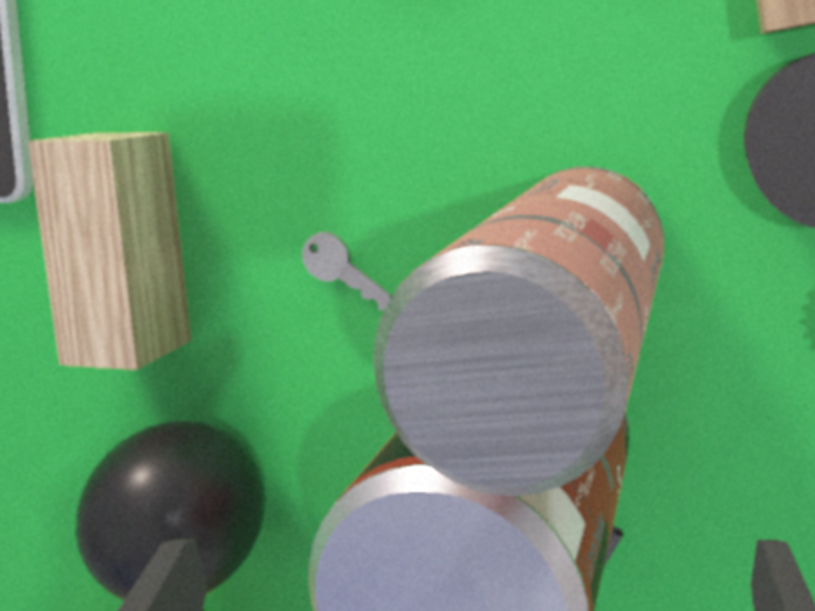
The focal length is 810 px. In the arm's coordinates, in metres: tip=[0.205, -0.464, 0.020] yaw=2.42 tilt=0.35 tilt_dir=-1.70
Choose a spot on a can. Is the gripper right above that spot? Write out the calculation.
Can: pixel (524, 336)
Going straight down, the gripper lands at: (553, 396)
Gap right in the image ≈ -0.005 m
Gap up in the image ≈ 0.012 m
Image right, in the arm's axes = (cos(yaw), sin(yaw)) = (cos(2.42), sin(2.42)) = (-0.751, 0.661)
Image up, in the arm's axes = (-sin(yaw), cos(yaw)) = (-0.661, -0.751)
Move = gap right * image right + gap up * image up = -0.005 * (-0.751, 0.661) + 0.012 * (-0.661, -0.751) = (-0.004, -0.012) m
New position = tip + move = (0.205, -0.464) + (-0.004, -0.012) = (0.201, -0.476) m
Distance to move = sqrt((-0.004)^2 + (-0.012)^2) = 0.013 m
Lined up (within 0.02 m)? 0.013 < 0.02, so yes
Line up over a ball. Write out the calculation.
Ball: pixel (170, 503)
Going straight down, the gripper lands at: (553, 396)
Gap right in the image ≈ -0.151 m
Gap up in the image ≈ -0.084 m
Image right, in the arm's axes = (cos(yaw), sin(yaw)) = (cos(2.42), sin(2.42)) = (-0.751, 0.661)
Image up, in the arm's axes = (-sin(yaw), cos(yaw)) = (-0.661, -0.751)
Move = gap right * image right + gap up * image up = -0.151 * (-0.751, 0.661) + (-0.084) * (-0.661, -0.751) = (0.169, -0.037) m
New position = tip + move = (0.205, -0.464) + (0.169, -0.037) = (0.374, -0.501) m
Distance to move = sqrt(0.169^2 + (-0.037)^2) = 0.173 m
Lined up to begin with (within 0.02 m)? 0.173 >= 0.02, so no
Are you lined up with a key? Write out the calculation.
Key: pixel (341, 266)
Going straight down, the gripper lands at: (553, 396)
Gap right in the image ≈ -0.107 m
Gap up in the image ≈ -0.010 m, after correcting for the viewing angle (in raw pixels, the point is above the landing spot)
Image right, in the arm's axes = (cos(yaw), sin(yaw)) = (cos(2.42), sin(2.42)) = (-0.751, 0.661)
Image up, in the arm's axes = (-sin(yaw), cos(yaw)) = (-0.661, -0.751)
Move = gap right * image right + gap up * image up = -0.107 * (-0.751, 0.661) + (-0.010) * (-0.661, -0.751) = (0.087, -0.063) m
New position = tip + move = (0.205, -0.464) + (0.087, -0.063) = (0.292, -0.527) m
Distance to move = sqrt(0.087^2 + (-0.063)^2) = 0.107 m
Lined up (within 0.02 m)? 0.107 >= 0.02, so no
